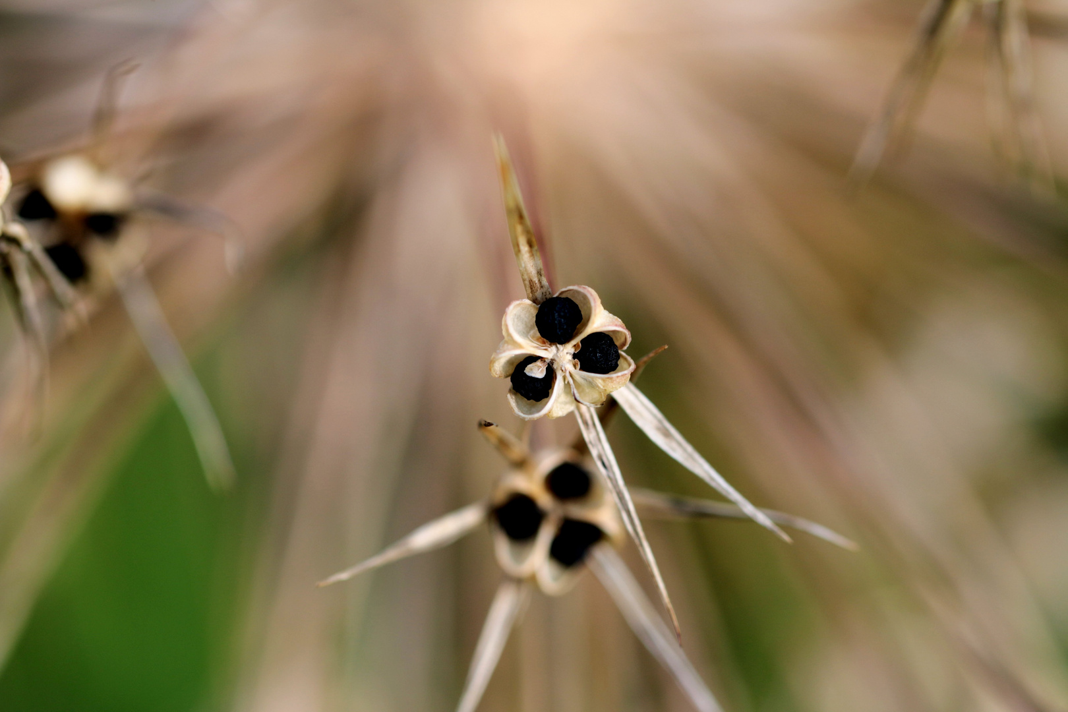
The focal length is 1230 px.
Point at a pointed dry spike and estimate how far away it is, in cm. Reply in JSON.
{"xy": [622, 500], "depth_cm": 5.8}
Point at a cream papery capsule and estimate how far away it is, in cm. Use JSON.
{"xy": [583, 375], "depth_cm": 5.7}
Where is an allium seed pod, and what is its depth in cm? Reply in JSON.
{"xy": [560, 356], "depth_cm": 5.8}
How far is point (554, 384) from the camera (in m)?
0.058
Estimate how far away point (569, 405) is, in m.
0.058
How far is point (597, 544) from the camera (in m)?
0.077
